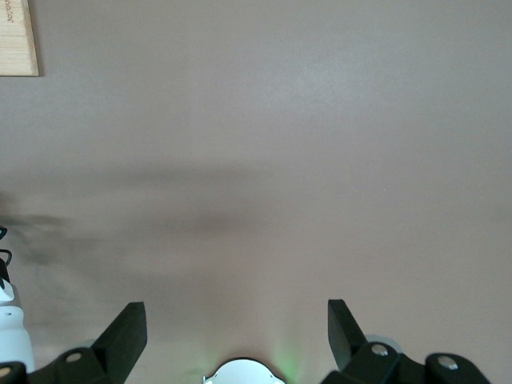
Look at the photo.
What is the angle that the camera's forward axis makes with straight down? 13 degrees.
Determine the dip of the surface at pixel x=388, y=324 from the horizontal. 0 degrees.
